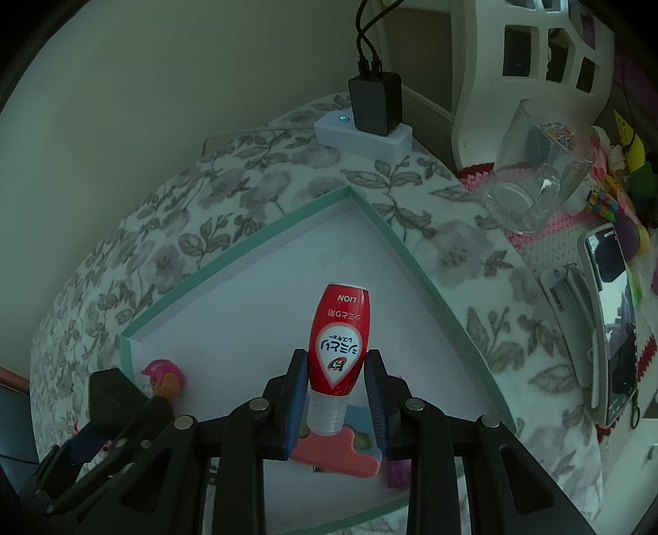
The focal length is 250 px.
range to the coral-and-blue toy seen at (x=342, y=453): 12.0 cm
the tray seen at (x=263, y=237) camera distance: 21.1 cm
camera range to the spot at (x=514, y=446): 4.9 cm
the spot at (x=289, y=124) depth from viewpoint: 32.5 cm
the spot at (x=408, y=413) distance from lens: 7.2 cm
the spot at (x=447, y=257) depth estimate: 19.3 cm
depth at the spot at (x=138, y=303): 25.4 cm
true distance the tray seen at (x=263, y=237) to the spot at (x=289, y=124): 23.7 cm
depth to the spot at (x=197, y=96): 27.9 cm
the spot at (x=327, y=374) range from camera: 10.9 cm
